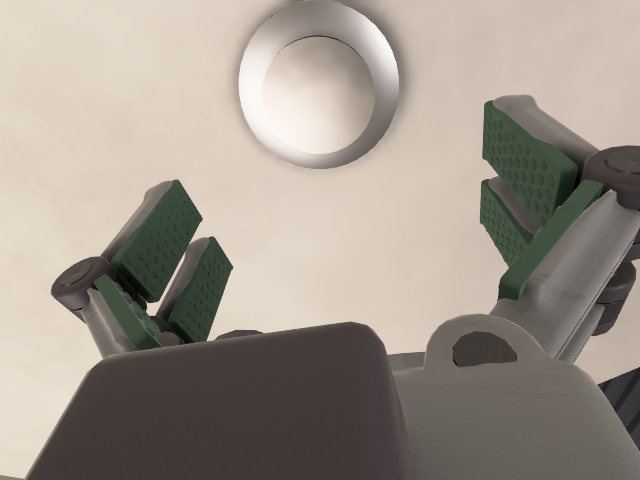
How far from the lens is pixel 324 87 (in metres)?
0.219

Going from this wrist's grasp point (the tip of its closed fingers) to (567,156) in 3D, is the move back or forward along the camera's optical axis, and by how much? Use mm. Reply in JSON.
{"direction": "back", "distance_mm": 56}

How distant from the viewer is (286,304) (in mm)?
395

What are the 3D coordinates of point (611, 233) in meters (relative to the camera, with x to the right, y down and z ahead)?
(0.055, -0.001, 0.063)

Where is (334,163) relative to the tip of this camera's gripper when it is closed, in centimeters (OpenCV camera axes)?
(0.6, -4.4, 12.7)

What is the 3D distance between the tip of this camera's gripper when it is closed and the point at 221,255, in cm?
5.8

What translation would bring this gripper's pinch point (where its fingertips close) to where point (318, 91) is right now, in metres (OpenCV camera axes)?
(-0.007, -0.082, 0.086)

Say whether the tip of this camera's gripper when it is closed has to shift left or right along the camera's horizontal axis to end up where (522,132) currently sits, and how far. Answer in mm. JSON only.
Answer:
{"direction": "right", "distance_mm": 48}

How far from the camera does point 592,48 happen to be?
0.216 m

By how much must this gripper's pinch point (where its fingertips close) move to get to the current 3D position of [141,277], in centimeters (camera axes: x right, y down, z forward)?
(-6.1, 2.8, -3.2)

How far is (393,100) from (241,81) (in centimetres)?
10.4

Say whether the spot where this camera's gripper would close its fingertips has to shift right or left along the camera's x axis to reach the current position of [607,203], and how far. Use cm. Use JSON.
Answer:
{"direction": "right", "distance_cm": 4.9}

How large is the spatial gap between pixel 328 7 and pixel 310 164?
10.3 cm

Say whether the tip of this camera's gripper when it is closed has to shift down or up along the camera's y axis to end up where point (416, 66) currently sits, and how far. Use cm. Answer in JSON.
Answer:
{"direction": "up", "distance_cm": 10.1}

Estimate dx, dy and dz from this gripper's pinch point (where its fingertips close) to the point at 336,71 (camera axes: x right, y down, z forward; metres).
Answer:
(0.005, -0.091, 0.077)

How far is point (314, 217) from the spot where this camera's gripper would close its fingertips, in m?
0.176

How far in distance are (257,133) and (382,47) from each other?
0.103 m

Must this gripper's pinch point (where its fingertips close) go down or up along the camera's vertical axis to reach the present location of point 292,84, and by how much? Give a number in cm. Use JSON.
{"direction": "up", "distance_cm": 8.6}

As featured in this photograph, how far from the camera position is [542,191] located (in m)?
0.084

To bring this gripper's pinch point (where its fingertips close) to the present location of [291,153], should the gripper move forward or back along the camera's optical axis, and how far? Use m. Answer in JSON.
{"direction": "forward", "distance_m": 0.121}
